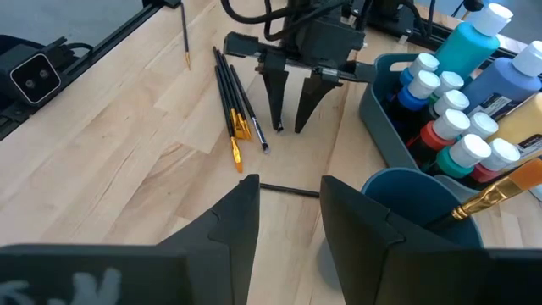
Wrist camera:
Operator: How far in front of the end effector tip, along its axis, is the orange-handled brush at pixel [500, 191]? Give it in centimeters.
Robot: Roughly 5.1 centimetres.
Operator: Should the TCP slide left or right to align with the orange-handled brush at pixel [500, 191]?
Robot: Right.
